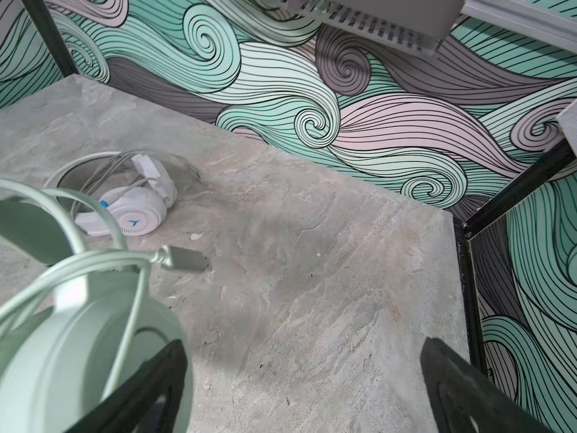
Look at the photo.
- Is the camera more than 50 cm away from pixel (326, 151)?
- Yes.
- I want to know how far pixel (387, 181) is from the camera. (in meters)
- 0.647 m.
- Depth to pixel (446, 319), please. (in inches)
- 18.1 in.
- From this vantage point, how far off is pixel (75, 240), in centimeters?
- 14.0 cm.
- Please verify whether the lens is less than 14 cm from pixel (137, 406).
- Yes.
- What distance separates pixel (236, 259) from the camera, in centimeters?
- 47.7 cm.
